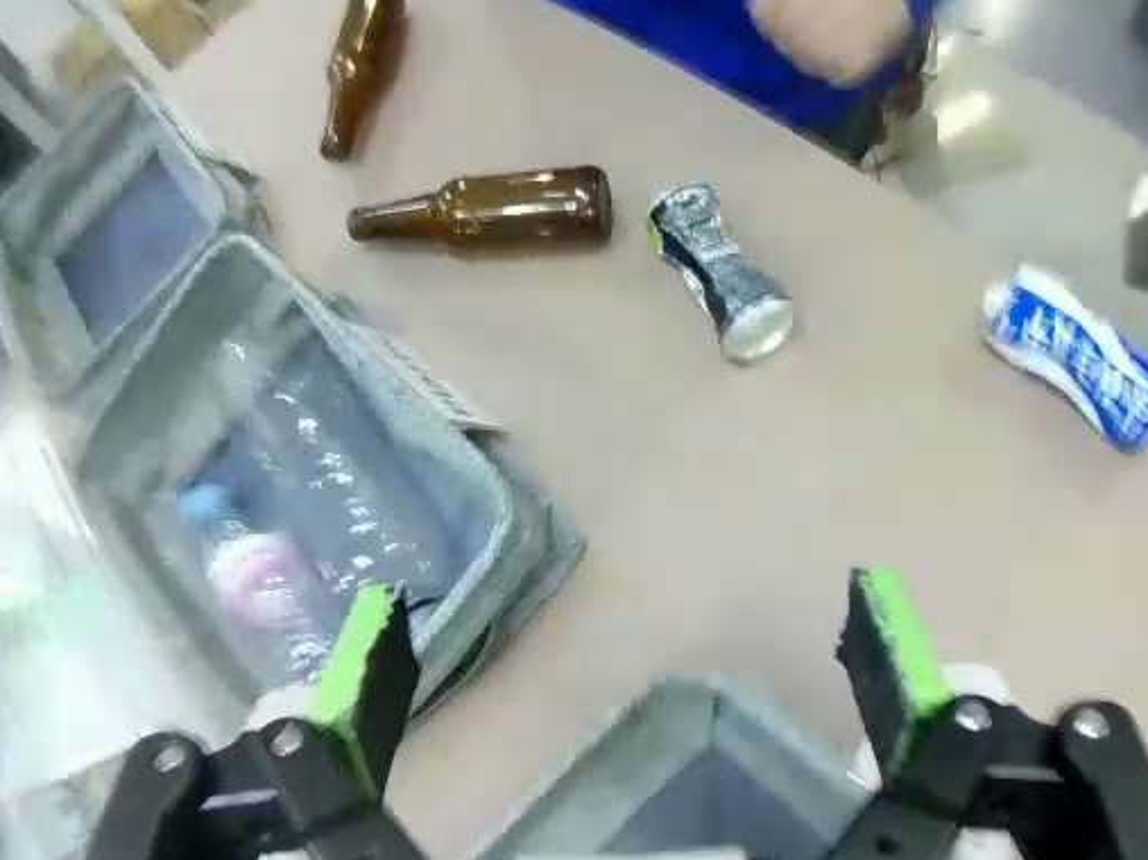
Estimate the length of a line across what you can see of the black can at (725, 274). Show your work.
Physical size ≈ 12.0 cm
Opposite edges: (673, 190), (773, 352)
Size in pixels = √((773 - 673)² + (352 - 190)²) = 190 px
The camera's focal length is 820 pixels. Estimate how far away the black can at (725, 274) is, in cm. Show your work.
Distance from the camera = focal length × physical size / size in pixels = 820 × 12.0 / 190 = 51.8 cm
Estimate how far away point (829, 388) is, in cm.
49.2
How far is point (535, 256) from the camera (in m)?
0.571
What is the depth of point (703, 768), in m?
0.408
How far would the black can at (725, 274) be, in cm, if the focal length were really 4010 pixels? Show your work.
Distance from the camera = focal length × physical size / size in pixels = 4010 × 12.0 / 190 = 253.3 cm
